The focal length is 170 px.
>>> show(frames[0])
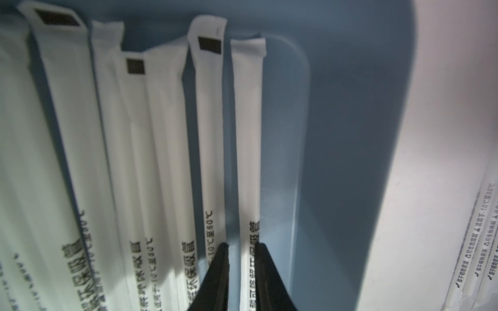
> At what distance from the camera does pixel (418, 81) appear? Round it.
That's 0.10 m.
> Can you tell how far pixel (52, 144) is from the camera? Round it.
It's 0.07 m away.
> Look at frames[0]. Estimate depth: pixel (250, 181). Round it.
It's about 0.09 m away.
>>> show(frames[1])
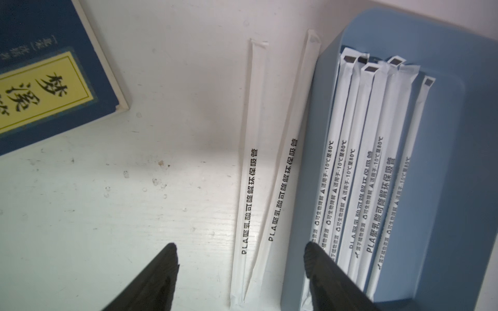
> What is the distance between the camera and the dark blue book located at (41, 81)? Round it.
0.11 m from the camera.
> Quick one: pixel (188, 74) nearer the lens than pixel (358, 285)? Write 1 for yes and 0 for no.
1
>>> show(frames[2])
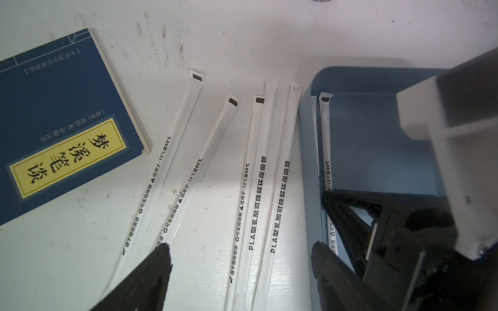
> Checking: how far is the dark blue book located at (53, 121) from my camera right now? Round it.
Maybe 0.16 m.
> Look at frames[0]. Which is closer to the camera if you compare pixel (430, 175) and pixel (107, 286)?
Pixel (107, 286), by the look of it.
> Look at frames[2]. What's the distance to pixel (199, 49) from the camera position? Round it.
Somewhere near 0.19 m.
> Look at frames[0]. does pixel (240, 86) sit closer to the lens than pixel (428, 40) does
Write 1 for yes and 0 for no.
1
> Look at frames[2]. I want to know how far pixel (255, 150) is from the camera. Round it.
Maybe 0.19 m.
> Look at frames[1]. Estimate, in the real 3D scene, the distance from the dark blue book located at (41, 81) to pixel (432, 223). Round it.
Somewhere around 0.37 m.
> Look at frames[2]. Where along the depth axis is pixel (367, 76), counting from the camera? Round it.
0.19 m.
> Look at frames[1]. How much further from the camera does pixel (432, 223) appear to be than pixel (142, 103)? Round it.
Looks like 0.06 m.
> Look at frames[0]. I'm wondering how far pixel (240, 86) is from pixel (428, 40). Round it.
I'd say 0.11 m.
